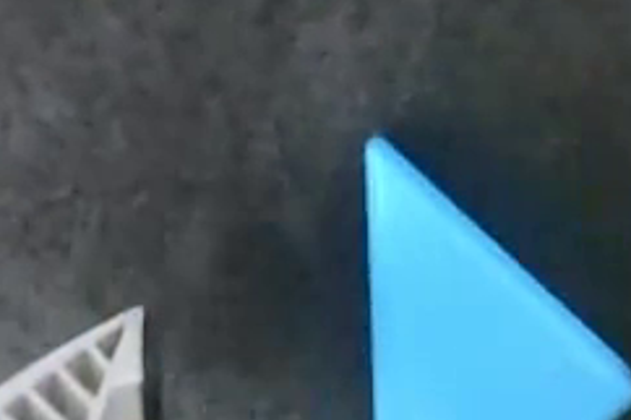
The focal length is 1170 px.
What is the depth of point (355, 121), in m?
0.122
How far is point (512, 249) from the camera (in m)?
0.121
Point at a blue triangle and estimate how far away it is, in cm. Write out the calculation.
Position in the image: (499, 387)
Edge pixels: (374, 377), (627, 369)
Apparent span = √((627 - 374)² + (377 - 369)²) = 253 px
True span ≈ 2.5 cm
Distance = focal length · true span / apparent span = 1170 · 2.5 / 253 = 11.6 cm
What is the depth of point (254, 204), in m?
0.126
